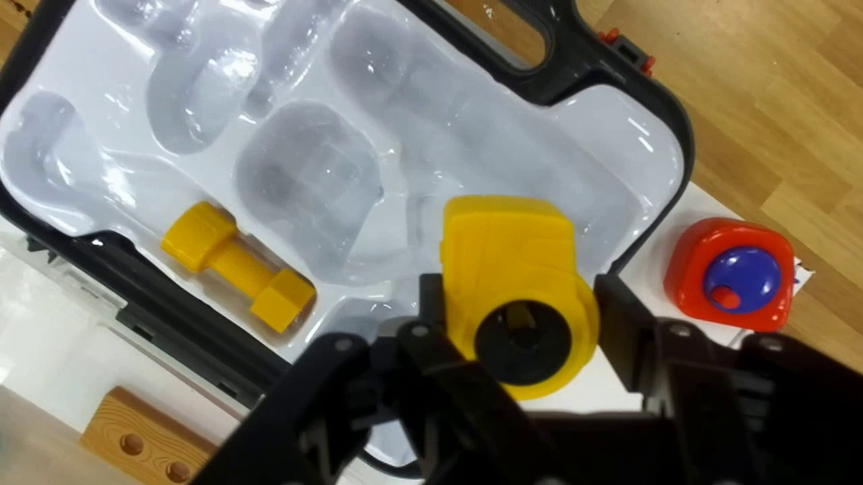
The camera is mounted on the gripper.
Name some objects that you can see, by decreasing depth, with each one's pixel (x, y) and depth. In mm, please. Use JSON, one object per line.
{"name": "wooden toy plank", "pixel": [139, 440], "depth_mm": 282}
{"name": "red toy tape measure", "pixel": [725, 271], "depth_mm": 244}
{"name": "black plastic toolbox", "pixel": [200, 337], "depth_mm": 236}
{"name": "yellow toy bolt", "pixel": [204, 237], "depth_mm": 218}

